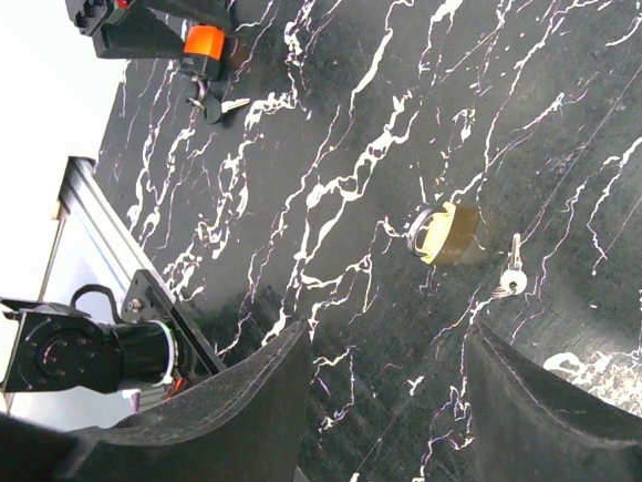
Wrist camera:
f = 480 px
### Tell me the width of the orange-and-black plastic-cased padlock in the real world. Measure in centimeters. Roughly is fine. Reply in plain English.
The width across the orange-and-black plastic-cased padlock works out to 3 centimetres.

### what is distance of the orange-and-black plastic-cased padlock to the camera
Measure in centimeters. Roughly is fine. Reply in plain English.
From where the picture was taken, the orange-and-black plastic-cased padlock is about 42 centimetres away.

